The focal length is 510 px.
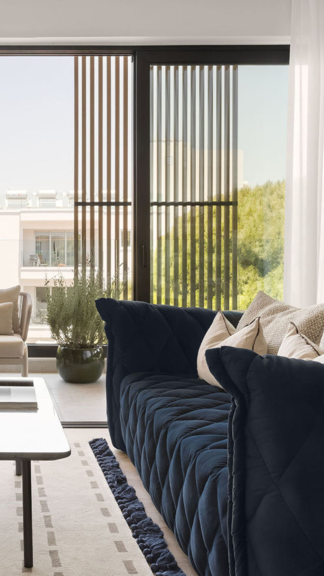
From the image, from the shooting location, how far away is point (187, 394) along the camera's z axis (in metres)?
2.23

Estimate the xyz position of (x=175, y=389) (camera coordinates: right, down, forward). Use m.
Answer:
(0.06, 0.46, 2.34)

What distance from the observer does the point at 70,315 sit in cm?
469

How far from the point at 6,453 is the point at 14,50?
11.7 feet

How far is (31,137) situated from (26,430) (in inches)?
254

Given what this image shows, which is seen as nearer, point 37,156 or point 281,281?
point 281,281

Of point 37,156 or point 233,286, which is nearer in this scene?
point 233,286

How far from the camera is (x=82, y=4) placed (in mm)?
3857

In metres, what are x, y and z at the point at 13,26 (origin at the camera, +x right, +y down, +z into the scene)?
(-1.12, -1.97, 3.86)

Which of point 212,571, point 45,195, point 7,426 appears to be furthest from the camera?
point 45,195

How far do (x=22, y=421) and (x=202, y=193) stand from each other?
2.71m

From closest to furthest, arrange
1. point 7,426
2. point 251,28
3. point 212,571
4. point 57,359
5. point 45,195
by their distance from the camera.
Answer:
1. point 212,571
2. point 7,426
3. point 251,28
4. point 57,359
5. point 45,195

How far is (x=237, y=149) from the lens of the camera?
4.08m

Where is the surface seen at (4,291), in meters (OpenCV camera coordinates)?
(-1.39, 0.03, 4.50)

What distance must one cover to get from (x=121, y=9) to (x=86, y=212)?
180 centimetres

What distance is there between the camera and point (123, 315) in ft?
9.06

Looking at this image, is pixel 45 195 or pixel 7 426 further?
pixel 45 195

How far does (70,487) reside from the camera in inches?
90.7

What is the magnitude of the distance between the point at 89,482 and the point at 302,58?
3288 millimetres

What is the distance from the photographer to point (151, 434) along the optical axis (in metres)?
2.03

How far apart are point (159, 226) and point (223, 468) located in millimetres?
2909

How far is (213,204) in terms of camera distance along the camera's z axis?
4.11 meters

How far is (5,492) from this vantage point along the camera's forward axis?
2229mm
